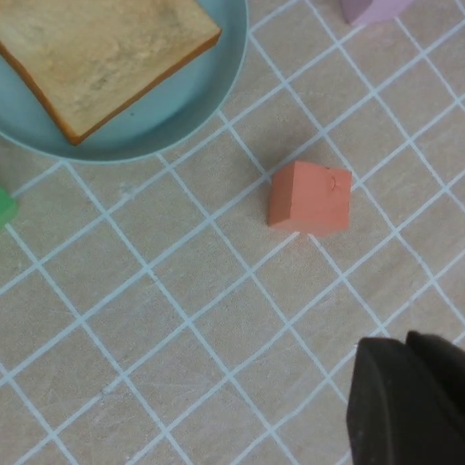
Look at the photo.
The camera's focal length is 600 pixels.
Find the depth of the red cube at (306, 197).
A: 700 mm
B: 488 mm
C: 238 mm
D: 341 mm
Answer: D
